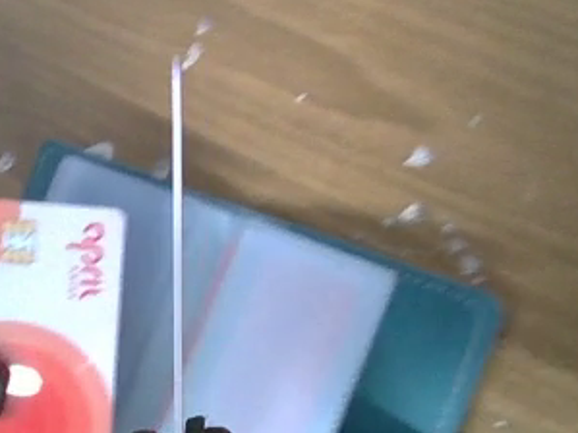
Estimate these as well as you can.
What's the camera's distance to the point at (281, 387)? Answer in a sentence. The range from the camera to the point at (281, 387) is 18.4 centimeters.
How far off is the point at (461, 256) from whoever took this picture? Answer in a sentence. The camera is separated from the point at (461, 256) by 19.6 centimeters.
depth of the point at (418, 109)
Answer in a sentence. Along the camera's viewing axis, the point at (418, 109) is 21.0 centimeters out.
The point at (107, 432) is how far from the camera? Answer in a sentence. The point at (107, 432) sits 18.3 centimeters from the camera.
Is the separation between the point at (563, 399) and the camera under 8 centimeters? No.
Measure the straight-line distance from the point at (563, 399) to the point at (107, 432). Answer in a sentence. The distance of the point at (563, 399) from the point at (107, 432) is about 10.7 centimeters.
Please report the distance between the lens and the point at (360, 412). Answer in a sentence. The estimated depth of the point at (360, 412) from the camera is 19.2 centimeters.
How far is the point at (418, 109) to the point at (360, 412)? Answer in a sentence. Taking depth into account, the point at (418, 109) and the point at (360, 412) are 8.1 centimeters apart.
